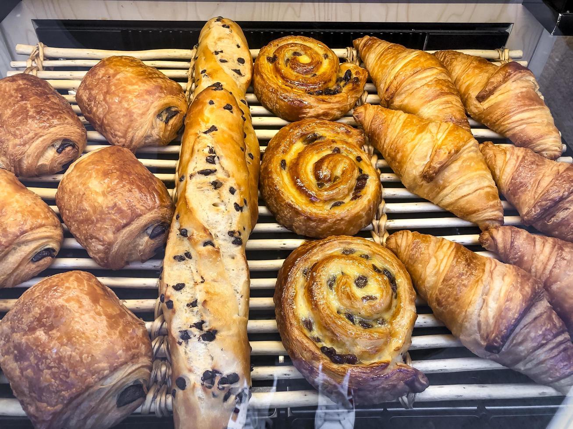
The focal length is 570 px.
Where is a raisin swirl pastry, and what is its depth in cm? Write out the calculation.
Position in the image: (349, 320)
Edges: (314, 242), (383, 401)
Size in pixels = sqrt((383 - 314)^2 + (401 - 242)^2) = 173 px
Actual size ≈ 11.0 cm
Depth = focal length * actual size / size in pixels = 570 * 11.0 / 173 = 36.2 cm
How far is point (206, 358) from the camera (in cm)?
33.4
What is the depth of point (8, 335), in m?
0.329
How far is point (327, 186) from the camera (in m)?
0.427
